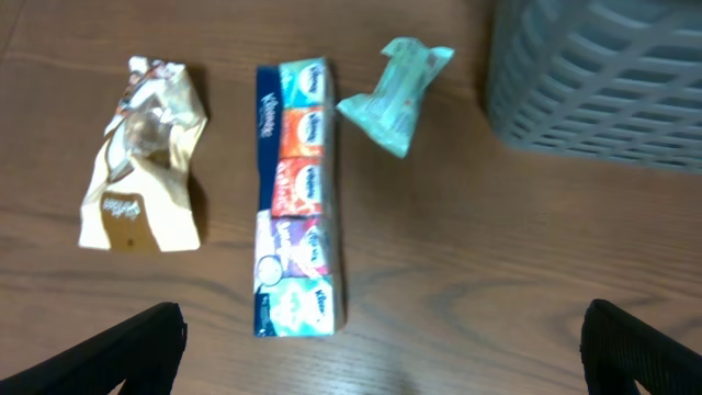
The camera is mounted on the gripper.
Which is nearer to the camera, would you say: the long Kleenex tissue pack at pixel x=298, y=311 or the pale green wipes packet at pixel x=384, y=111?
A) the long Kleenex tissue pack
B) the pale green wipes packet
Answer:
A
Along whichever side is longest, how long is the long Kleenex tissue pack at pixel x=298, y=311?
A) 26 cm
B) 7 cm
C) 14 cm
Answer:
A
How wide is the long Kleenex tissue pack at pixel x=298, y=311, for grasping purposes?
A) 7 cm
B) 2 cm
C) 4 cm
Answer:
A
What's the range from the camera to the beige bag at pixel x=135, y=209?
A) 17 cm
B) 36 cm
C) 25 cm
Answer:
B
